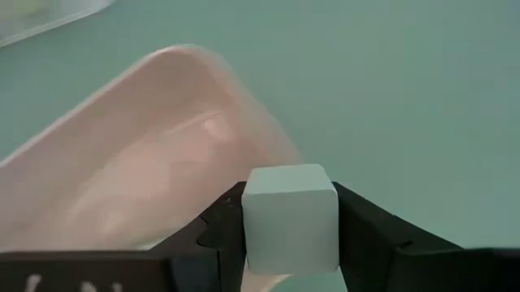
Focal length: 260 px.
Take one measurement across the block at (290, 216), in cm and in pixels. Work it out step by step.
True size ≈ 3.9 cm
Opposite edges: (287, 166), (294, 274)
Size in pixels = sqrt((294 - 287)^2 + (274 - 166)^2) = 108 px
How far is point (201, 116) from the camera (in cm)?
21.2
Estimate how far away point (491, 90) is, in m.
0.257
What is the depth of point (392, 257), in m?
0.057
